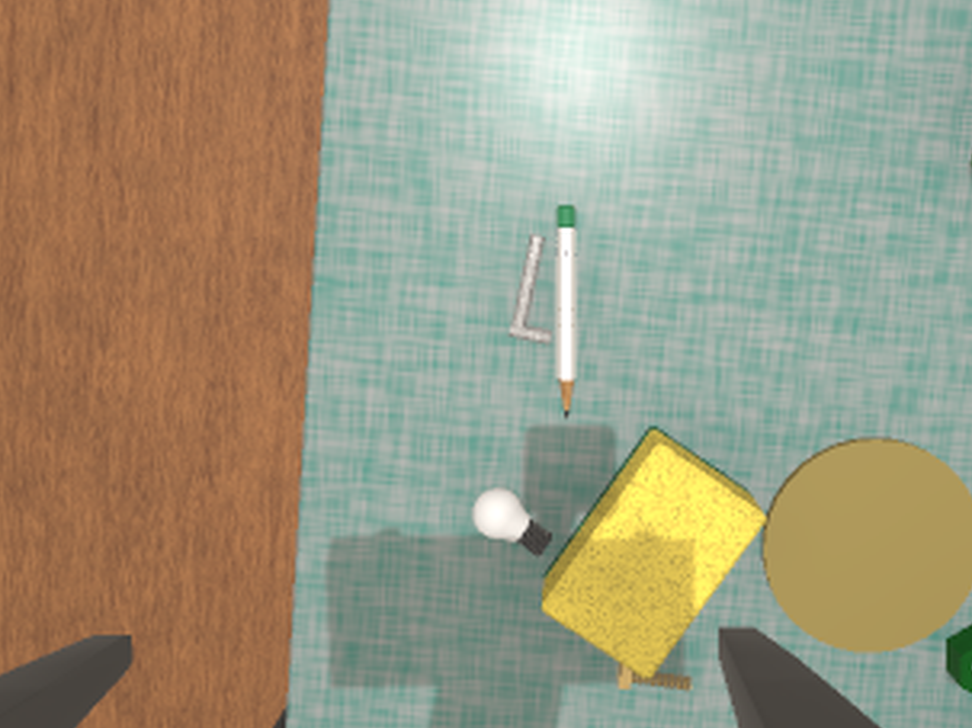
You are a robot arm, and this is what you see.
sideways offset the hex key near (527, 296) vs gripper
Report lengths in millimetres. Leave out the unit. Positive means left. -1
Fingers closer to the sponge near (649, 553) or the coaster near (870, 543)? sponge
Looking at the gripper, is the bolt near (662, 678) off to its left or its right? right
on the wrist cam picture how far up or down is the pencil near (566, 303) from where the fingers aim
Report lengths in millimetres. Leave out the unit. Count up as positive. +38
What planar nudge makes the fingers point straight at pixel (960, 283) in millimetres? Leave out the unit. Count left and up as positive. -191, +45
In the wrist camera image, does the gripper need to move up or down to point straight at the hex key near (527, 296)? up
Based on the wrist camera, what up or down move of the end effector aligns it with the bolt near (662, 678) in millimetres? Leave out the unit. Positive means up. -131
